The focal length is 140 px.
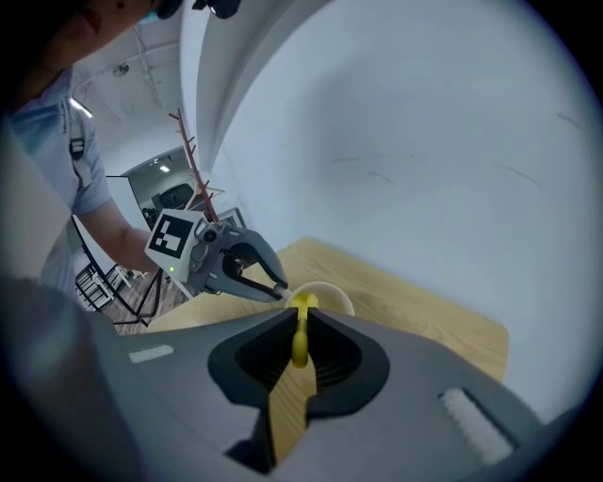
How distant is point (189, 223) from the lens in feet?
0.501

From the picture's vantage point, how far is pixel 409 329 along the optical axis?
0.574 ft

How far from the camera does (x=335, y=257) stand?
0.378 metres

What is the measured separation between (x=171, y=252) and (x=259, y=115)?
519 mm

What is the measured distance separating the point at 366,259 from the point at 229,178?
133.5 cm

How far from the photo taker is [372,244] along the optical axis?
310 mm

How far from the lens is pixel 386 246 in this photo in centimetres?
28.1

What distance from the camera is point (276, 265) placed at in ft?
0.572

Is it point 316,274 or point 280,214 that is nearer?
point 316,274

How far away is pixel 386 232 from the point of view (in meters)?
0.269

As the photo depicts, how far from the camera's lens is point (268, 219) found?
2.650 ft

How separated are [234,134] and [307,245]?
2.429 feet

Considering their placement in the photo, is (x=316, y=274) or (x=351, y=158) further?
(x=316, y=274)

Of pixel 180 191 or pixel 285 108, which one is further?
pixel 180 191

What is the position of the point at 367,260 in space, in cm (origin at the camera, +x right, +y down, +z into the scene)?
(16.4, 5.4, 34.2)

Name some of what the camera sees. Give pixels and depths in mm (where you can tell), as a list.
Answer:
- cup [333,297]
- brush handle [300,340]: 89 mm

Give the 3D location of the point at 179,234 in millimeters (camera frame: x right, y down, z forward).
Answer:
(-154, -5, 144)

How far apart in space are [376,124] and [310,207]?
28.6cm
